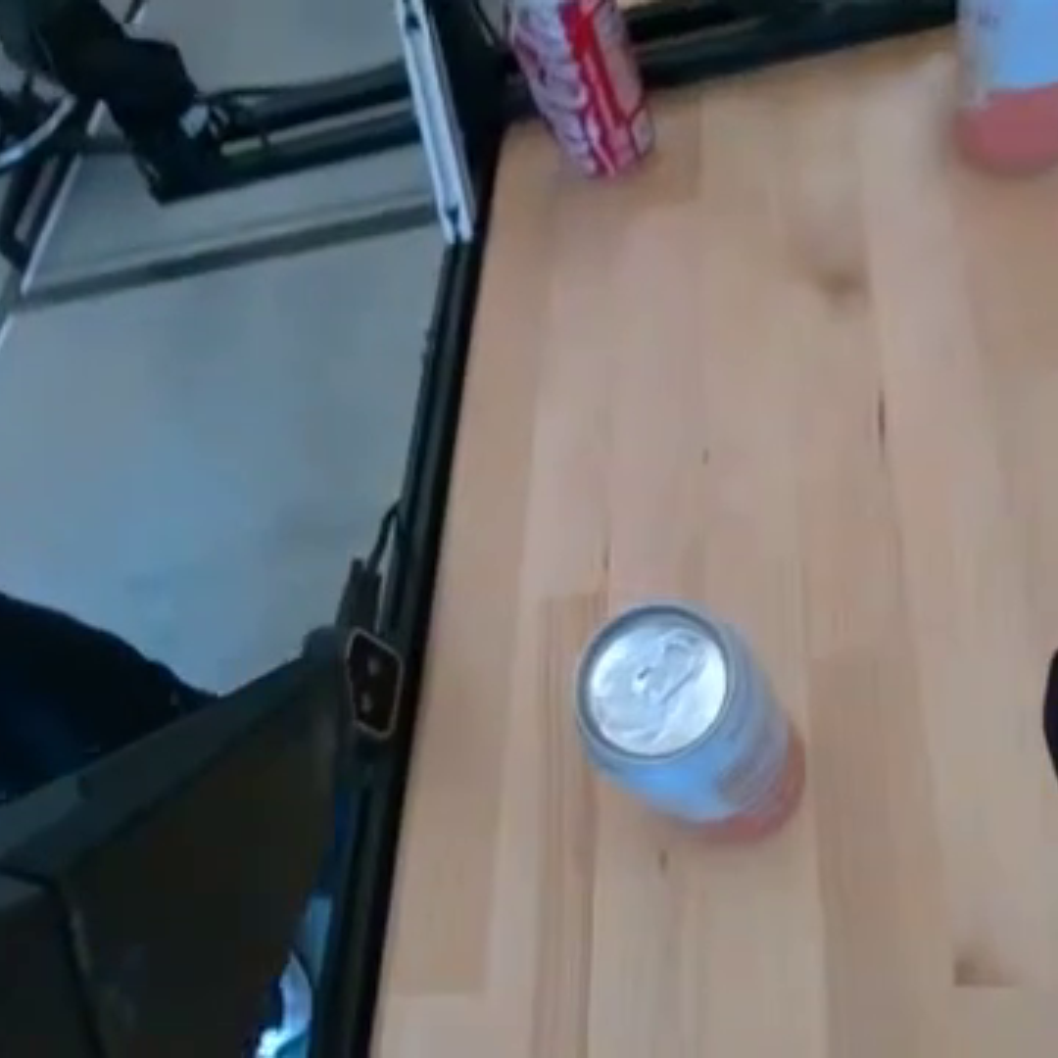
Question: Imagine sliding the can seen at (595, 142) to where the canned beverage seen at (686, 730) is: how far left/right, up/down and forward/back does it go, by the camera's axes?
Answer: right by 3.4cm / down by 29.9cm / back by 28.4cm

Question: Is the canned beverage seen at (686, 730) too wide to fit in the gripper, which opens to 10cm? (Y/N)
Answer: N

